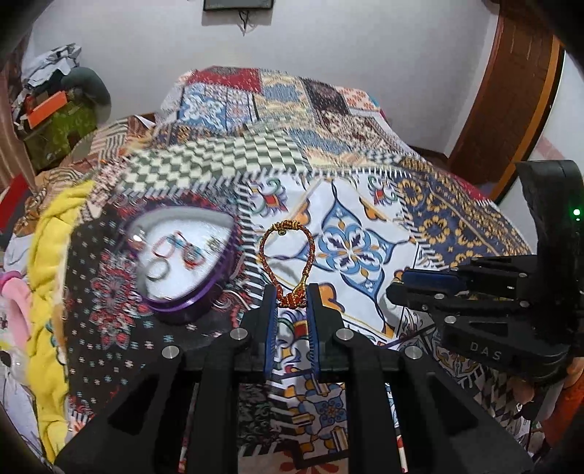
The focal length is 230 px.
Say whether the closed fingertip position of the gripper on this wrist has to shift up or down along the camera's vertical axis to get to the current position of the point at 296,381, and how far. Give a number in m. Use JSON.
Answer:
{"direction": "down", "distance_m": 0.065}

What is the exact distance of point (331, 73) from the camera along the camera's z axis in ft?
3.993

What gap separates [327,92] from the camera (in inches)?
25.95

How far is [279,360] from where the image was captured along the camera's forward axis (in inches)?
5.44

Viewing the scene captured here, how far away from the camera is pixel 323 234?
229 mm

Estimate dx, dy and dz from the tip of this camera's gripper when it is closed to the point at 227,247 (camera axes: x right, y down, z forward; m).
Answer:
(-0.049, -0.025, 0.035)

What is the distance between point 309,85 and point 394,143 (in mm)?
349

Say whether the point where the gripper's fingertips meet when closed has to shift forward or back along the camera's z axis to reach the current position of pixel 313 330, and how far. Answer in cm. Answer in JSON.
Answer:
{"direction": "back", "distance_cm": 4.6}

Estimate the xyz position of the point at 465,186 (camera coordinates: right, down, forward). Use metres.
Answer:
(0.304, -0.086, 0.301)

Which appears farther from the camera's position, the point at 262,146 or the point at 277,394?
the point at 262,146

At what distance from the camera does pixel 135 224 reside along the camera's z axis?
6.54 inches

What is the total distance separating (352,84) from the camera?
1.296m

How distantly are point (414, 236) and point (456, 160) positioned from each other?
2.130 m

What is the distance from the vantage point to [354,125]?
2.005 feet

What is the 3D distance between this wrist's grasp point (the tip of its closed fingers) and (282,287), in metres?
0.054

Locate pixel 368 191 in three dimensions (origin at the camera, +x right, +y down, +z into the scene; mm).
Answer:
(94, -54, 265)

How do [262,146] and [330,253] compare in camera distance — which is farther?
[262,146]

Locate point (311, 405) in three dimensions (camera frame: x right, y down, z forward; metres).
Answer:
(0.013, 0.112, 0.116)

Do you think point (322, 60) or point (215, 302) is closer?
point (215, 302)

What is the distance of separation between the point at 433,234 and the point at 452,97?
6.997 feet

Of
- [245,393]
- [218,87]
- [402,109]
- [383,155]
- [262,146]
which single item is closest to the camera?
[245,393]

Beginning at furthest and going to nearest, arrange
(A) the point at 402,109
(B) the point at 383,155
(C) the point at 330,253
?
(A) the point at 402,109
(B) the point at 383,155
(C) the point at 330,253

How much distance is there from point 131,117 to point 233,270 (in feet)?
3.082

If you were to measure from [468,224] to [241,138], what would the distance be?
339 mm

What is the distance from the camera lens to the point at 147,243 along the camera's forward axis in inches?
6.55

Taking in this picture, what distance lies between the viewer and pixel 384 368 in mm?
62

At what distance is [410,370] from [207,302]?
142 millimetres
